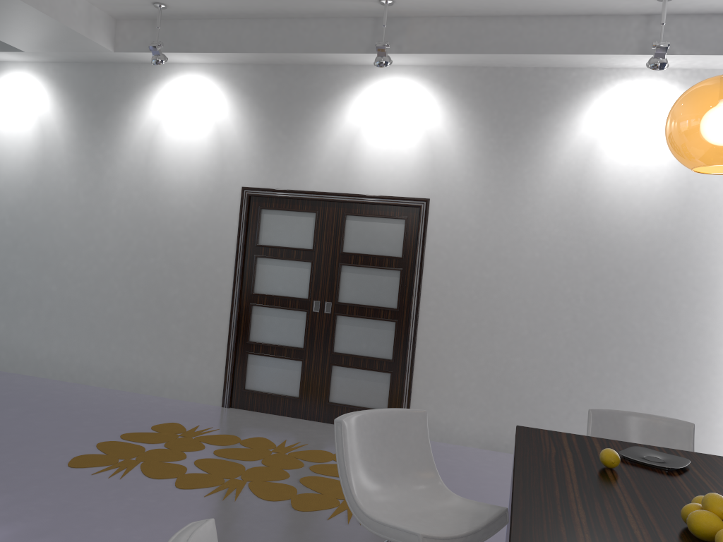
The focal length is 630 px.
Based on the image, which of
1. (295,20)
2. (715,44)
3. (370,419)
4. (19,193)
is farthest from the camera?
(19,193)

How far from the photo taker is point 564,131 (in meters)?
5.10

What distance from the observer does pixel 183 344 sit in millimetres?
5945

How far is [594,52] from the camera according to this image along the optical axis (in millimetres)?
4771

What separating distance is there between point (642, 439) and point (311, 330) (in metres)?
3.10

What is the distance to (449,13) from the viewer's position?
4994 mm

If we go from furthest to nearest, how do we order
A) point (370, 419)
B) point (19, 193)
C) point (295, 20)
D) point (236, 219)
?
point (19, 193) → point (236, 219) → point (295, 20) → point (370, 419)

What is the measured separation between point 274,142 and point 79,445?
300cm

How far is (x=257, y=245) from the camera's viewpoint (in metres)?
5.79

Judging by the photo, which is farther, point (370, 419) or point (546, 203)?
point (546, 203)

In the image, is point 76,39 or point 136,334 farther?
point 136,334

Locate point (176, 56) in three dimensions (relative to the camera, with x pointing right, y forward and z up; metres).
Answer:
(-1.70, 5.78, 1.98)

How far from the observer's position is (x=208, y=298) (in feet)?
19.3

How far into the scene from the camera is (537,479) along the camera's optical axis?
6.78 feet

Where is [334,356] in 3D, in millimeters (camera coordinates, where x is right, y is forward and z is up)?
(-243, 5591, -766)

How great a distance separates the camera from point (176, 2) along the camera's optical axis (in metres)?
5.29

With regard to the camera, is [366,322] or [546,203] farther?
[366,322]

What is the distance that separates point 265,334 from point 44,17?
3.22m

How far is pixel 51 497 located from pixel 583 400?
3.84 metres

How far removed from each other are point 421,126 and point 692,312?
263 cm

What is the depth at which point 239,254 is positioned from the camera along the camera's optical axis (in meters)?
5.80

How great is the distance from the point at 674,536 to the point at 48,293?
617 cm

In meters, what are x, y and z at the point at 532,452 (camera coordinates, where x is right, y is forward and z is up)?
(0.65, 2.39, -0.69)
